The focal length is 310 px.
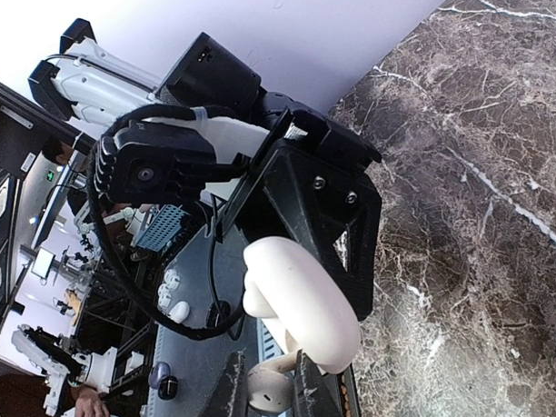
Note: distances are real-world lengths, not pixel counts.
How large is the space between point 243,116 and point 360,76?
403 millimetres

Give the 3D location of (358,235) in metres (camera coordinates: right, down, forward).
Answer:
(0.041, 0.014, 0.153)

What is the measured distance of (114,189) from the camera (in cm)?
12.6

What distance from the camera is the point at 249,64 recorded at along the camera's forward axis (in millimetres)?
509

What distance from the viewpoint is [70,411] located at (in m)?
0.536

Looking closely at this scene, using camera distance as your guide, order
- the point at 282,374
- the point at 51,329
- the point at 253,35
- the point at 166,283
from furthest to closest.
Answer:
the point at 51,329, the point at 166,283, the point at 253,35, the point at 282,374

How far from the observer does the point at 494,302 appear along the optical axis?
7.30 inches

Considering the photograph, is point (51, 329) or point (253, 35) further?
point (51, 329)

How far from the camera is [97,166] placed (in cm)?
12.3

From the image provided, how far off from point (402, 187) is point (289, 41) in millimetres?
336

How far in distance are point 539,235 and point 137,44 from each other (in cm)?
61.5

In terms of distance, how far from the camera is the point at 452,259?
0.232 metres

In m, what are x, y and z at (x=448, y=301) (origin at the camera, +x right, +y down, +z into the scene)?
(0.137, 0.074, 0.218)

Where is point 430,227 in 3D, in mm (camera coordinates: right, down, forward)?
(141, 18, 266)

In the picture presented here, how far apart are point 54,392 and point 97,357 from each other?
0.194m

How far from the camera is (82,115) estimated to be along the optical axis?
32.4 centimetres

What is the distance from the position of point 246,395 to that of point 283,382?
0.44 inches

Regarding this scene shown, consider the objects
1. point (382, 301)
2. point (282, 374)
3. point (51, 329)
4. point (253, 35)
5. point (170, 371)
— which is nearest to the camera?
point (282, 374)

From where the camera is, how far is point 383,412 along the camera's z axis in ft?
0.679

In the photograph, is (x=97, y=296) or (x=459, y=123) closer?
(x=459, y=123)

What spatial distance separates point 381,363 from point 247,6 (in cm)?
53.3

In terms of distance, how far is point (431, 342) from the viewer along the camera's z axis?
0.692 ft

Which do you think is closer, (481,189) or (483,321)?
(483,321)
